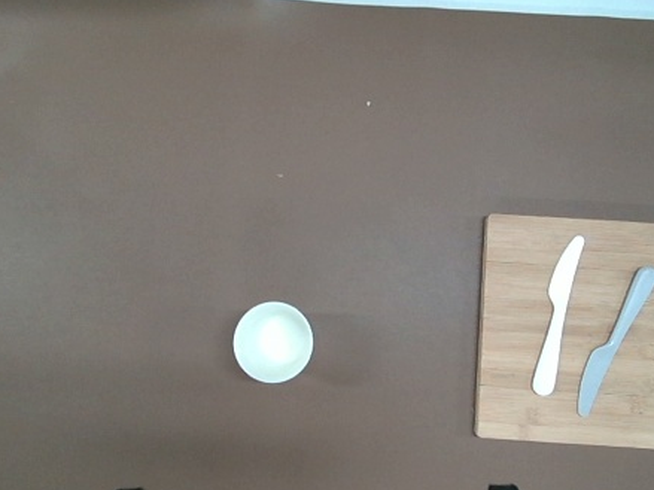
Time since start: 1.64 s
How far is the wooden cutting board at column 635, row 335 from where the picture was taken in cm? Answer: 58.8 centimeters
the depth at pixel column 75, row 215 in cm? Answer: 65.7 centimeters
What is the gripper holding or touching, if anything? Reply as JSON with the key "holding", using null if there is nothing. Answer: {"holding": null}
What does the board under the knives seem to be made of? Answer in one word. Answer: Wood
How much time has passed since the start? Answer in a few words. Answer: 1.64 s
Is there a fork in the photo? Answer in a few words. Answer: No, there isn't.
